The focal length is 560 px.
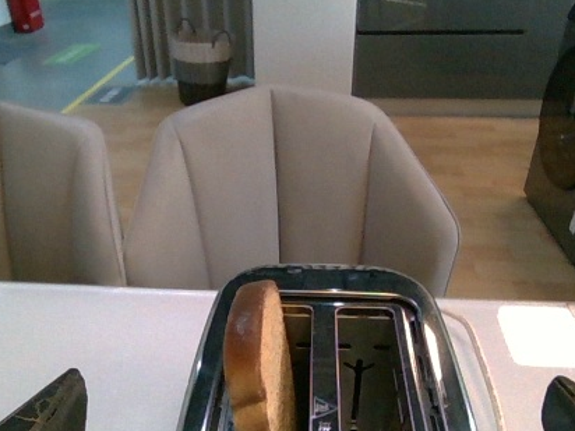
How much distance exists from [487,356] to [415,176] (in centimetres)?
34.8

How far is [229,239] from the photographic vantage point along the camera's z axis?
0.888 metres

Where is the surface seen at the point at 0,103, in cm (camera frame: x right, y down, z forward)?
(-45.1, -17.5, 87.4)

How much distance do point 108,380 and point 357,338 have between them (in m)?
0.322

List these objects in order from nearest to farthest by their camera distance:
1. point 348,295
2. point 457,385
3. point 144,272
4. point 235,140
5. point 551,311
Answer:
1. point 457,385
2. point 348,295
3. point 551,311
4. point 144,272
5. point 235,140

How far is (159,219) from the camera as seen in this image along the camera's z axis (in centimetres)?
80.1

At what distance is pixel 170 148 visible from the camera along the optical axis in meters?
0.839

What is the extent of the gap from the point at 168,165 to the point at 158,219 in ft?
0.283

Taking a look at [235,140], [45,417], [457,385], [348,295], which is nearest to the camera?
[45,417]

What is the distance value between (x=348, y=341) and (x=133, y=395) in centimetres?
28.1

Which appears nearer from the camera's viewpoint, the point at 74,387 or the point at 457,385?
the point at 74,387

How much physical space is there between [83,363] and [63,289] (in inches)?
6.39

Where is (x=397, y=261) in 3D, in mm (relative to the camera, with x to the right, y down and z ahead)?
(175, 75, 896)

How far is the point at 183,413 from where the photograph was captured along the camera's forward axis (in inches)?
11.53

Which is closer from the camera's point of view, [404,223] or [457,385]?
[457,385]

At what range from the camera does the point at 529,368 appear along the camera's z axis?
59.3cm

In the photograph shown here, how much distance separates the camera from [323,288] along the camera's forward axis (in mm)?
383

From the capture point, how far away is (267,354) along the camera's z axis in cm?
28.5

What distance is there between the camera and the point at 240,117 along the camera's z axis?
0.883 m

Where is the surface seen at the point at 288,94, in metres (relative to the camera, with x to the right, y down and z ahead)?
(0.000, -0.192, 0.908)

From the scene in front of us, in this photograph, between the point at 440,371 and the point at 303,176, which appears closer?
the point at 440,371

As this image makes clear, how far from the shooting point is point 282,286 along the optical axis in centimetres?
38.6

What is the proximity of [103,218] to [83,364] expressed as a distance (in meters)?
0.247
